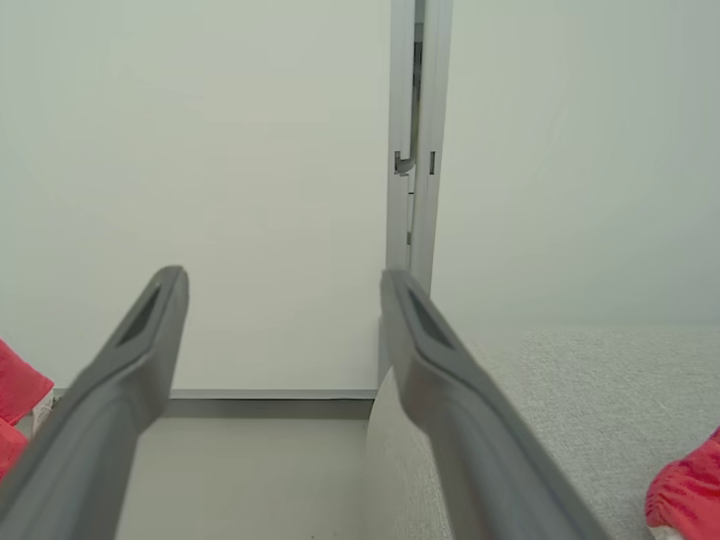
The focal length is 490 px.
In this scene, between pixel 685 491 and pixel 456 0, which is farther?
pixel 456 0

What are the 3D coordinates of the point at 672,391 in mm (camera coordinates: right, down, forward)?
(248, 97, 442)

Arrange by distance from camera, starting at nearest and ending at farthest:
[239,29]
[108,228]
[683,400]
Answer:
[683,400]
[239,29]
[108,228]

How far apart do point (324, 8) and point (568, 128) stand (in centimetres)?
39.4

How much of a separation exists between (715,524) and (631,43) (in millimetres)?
664

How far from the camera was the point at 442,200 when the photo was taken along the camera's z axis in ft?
2.574

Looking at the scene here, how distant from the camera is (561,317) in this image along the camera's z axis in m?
0.875

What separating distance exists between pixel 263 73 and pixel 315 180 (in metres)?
0.178

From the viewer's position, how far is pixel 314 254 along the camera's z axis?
2.613 ft

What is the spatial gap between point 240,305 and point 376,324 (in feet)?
0.767

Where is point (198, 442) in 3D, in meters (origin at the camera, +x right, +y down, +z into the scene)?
(-0.292, 0.316, 0.861)

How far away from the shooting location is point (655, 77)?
2.442 feet

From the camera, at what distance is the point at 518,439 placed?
7.3 cm

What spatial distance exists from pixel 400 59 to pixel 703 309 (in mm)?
641

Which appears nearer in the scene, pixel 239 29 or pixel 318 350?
pixel 239 29

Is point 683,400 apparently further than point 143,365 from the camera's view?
Yes

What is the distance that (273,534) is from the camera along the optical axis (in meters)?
0.708

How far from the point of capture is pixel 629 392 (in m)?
0.442

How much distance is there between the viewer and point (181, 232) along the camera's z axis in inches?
29.91

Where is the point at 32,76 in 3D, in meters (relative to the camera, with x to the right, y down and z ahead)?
(-0.493, -0.294, 0.638)

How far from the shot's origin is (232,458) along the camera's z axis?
832 mm

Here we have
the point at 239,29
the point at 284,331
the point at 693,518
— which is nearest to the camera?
the point at 693,518

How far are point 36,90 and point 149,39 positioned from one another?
0.200 meters
